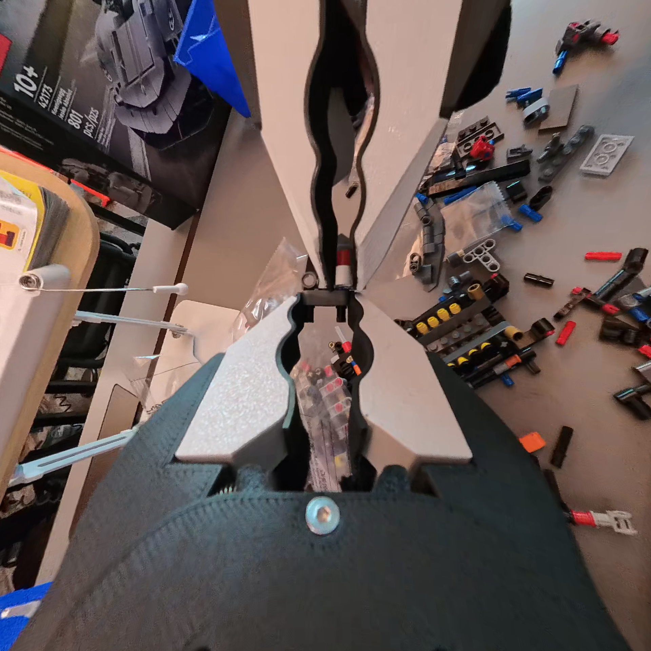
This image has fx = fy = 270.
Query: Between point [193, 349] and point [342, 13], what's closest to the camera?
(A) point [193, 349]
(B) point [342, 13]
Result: (B) point [342, 13]
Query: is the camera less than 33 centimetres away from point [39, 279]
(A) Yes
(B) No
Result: (A) Yes
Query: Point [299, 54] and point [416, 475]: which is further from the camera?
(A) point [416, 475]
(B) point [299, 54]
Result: (B) point [299, 54]
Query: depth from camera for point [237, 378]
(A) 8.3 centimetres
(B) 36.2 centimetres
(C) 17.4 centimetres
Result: (A) 8.3 centimetres
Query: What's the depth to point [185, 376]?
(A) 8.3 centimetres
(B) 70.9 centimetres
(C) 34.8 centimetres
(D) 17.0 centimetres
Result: (C) 34.8 centimetres
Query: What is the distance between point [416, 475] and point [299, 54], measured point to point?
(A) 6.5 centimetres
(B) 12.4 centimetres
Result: (B) 12.4 centimetres
